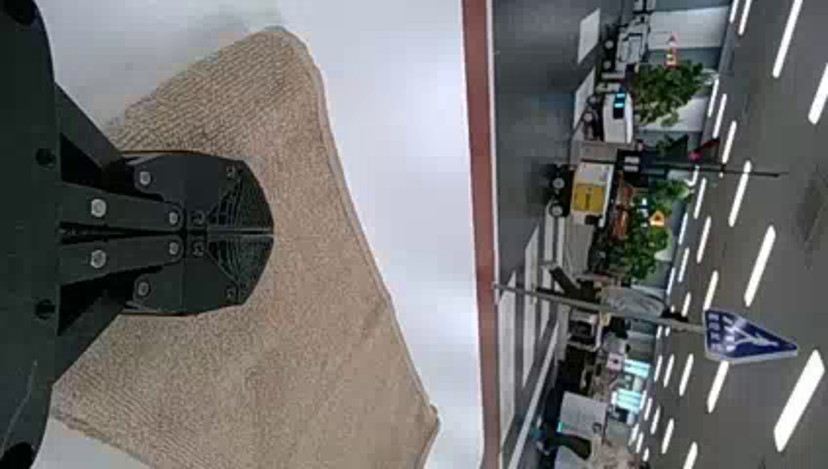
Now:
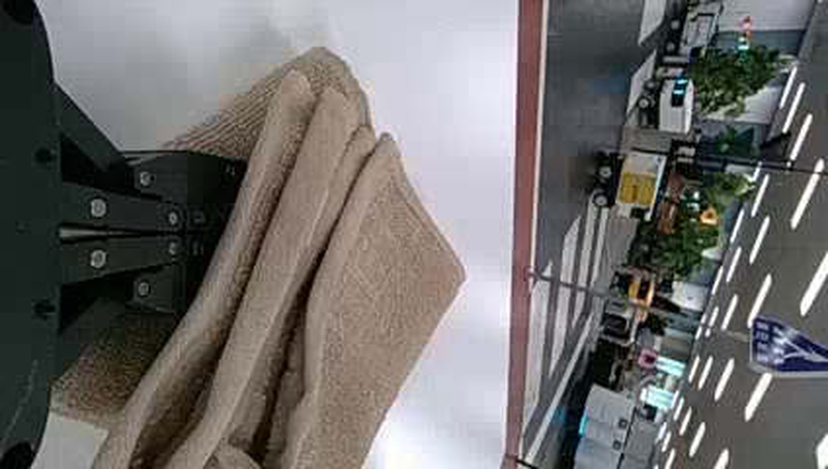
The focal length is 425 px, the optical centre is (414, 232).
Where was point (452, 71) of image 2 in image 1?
[402, 65]
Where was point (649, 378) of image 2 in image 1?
[617, 381]
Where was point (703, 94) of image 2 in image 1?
[641, 106]
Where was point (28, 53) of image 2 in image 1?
on the gripper
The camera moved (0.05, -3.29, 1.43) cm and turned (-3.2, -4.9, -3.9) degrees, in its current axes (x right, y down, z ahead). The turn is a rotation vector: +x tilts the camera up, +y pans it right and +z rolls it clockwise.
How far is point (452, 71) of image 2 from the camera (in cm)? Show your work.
Match in image 1: (402, 65)
Lens distortion: small
Corrected for the turn = (402, 65) rotated by (3.2, 4.9, 3.9) degrees = (451, 37)
Shift in y = 37 - 71 = -34 px
Pixels from centre = 37 - 232 = -195 px
Depth = (focal length * move down - pixels from centre * move ahead) / shift = (425 * (-3.29) - (-195) * 1.43) / (-34) = (-1398.25 - (-278.85)) / (-34) = -1119.4 / (-34) = 32.9 cm
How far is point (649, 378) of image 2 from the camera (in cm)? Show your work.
Match in image 1: (617, 381)
Lens distortion: small
Corrected for the turn = (617, 381) rotated by (3.2, 4.9, 3.9) degrees = (649, 376)
Shift in y = 376 - 378 = -2 px, too small to triangulate
Depth by eye ≈ 838.0 cm
